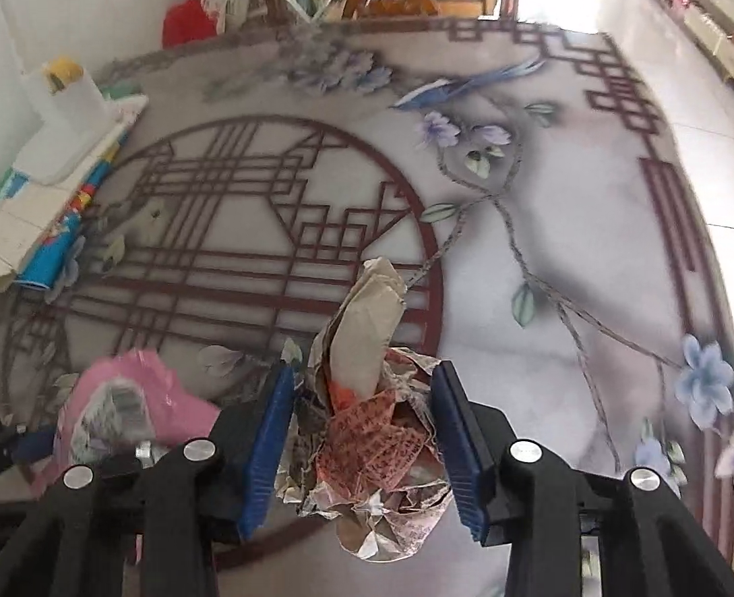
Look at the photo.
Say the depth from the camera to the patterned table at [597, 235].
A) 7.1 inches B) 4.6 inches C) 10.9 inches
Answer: C
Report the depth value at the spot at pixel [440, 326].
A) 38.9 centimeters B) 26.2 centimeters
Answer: B
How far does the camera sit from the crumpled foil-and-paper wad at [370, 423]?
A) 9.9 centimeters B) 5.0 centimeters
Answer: A
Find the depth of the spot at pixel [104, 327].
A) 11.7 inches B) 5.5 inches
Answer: A
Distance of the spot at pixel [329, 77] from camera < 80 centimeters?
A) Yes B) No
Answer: A
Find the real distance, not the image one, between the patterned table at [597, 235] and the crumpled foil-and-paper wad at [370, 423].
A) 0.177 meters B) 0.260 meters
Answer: B
